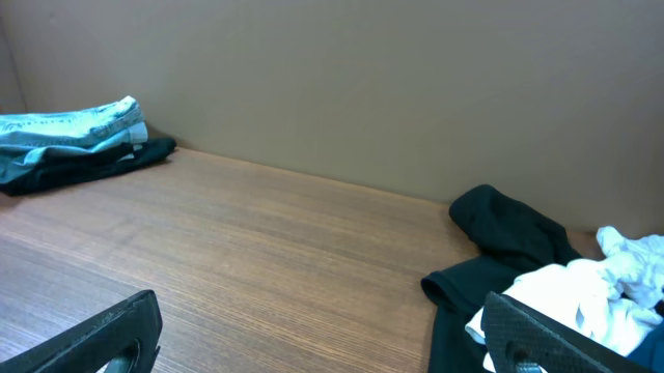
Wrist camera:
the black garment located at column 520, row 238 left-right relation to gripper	right
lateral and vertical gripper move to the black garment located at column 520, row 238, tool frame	right: 9.8in and down: 6.8in
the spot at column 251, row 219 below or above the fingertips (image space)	above
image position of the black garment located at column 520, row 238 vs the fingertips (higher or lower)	higher
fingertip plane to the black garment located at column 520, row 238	11.8in
